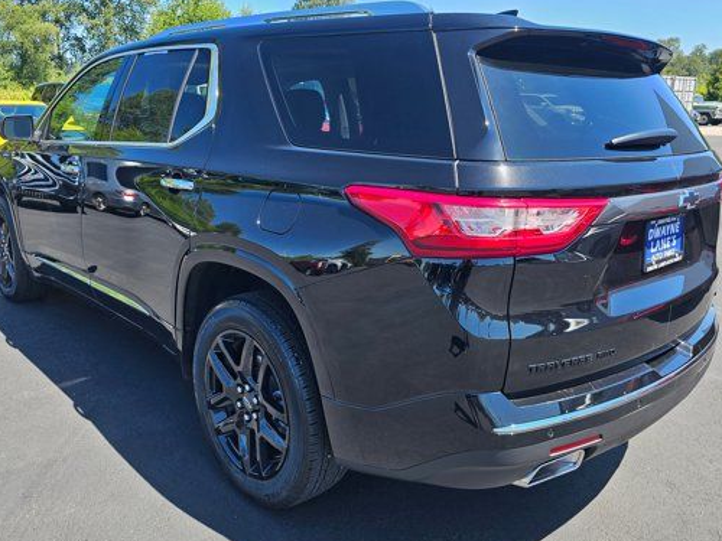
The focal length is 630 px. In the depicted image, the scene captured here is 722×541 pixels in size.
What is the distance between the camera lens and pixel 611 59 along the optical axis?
2.45 meters

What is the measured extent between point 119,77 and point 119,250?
102 centimetres

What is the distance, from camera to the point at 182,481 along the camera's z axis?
9.15ft

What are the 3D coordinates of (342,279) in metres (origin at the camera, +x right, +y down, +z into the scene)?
(-0.06, 0.03, 2.04)

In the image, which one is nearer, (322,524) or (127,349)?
(322,524)

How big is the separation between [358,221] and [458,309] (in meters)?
0.43

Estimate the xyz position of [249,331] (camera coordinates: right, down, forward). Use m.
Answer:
(-0.44, 0.24, 2.46)

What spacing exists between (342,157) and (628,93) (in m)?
1.18

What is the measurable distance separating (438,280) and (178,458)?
5.82ft

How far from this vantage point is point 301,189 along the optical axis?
87.1 inches

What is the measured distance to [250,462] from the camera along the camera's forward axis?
2.64 meters

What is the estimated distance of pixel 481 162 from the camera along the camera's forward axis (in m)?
1.85

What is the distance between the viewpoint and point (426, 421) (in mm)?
1972

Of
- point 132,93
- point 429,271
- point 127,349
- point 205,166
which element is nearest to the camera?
point 429,271

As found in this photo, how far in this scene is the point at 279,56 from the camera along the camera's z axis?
8.38 feet

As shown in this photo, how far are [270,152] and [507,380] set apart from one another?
3.97 ft

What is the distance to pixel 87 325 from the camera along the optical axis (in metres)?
4.67

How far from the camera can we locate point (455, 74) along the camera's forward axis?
6.47ft

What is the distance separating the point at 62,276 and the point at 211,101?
201 centimetres

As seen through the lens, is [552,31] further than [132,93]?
No

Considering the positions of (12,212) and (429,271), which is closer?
(429,271)

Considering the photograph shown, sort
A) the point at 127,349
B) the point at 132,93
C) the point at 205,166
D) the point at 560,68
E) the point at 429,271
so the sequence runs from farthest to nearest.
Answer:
the point at 127,349 > the point at 132,93 > the point at 205,166 > the point at 560,68 > the point at 429,271

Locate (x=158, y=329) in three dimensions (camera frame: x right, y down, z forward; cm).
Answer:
(-102, 30, 315)
